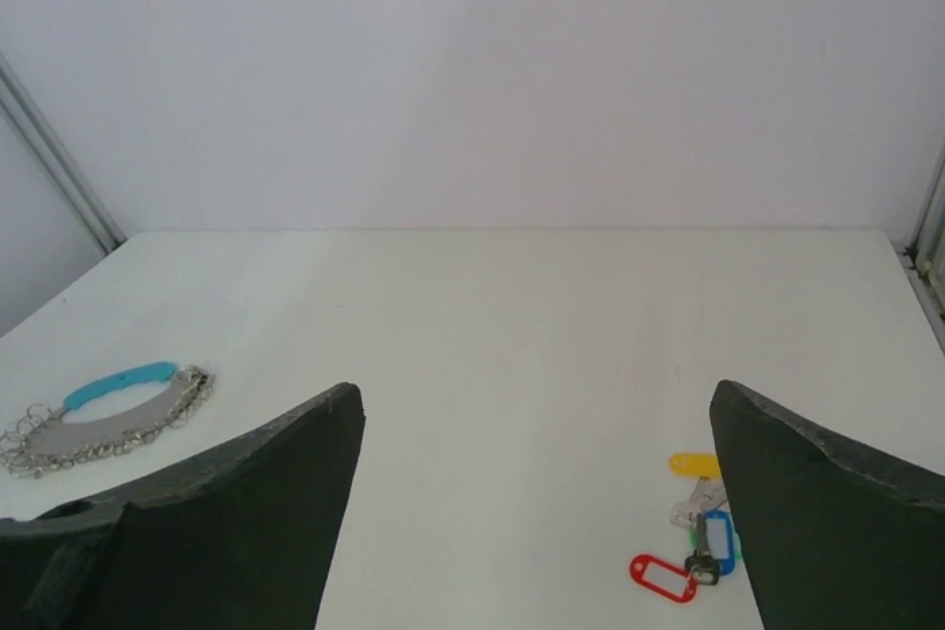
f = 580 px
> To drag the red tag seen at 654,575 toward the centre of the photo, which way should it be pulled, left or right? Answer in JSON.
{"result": "left"}
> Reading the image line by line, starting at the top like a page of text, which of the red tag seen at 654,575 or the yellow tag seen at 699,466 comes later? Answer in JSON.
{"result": "the red tag"}
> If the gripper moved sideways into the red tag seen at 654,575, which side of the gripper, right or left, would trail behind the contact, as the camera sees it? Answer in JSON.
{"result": "left"}
